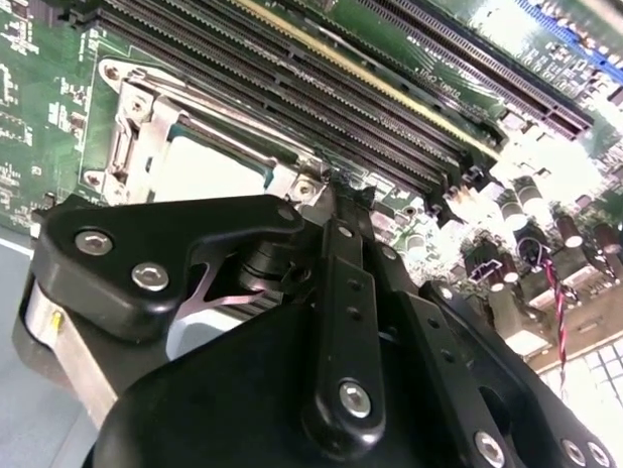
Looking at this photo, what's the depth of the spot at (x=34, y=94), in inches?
6.0 inches

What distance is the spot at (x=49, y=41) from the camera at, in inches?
5.4 inches

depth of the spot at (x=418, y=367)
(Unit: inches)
3.1 inches

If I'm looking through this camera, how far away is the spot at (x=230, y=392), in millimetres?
62 millimetres

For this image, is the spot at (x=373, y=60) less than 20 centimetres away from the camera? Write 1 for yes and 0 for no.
1

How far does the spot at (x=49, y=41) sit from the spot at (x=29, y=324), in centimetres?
11.0 centimetres

